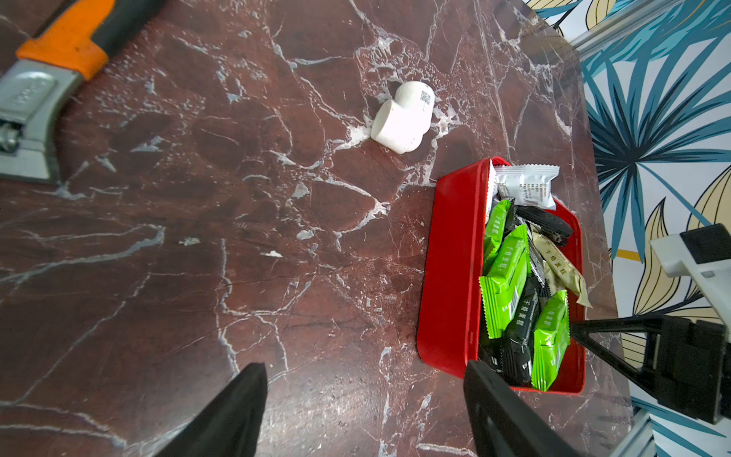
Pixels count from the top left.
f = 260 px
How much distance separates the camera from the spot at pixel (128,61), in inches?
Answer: Close to 6.0 in.
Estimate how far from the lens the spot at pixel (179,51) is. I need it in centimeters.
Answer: Roughly 16.7 cm.
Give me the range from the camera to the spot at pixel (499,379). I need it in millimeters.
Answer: That's 81 mm.
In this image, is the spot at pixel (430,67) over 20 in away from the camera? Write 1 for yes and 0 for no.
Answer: 0
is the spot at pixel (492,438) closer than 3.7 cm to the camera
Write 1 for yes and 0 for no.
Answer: 0
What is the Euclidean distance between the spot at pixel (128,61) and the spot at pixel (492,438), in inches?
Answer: approx 9.8 in
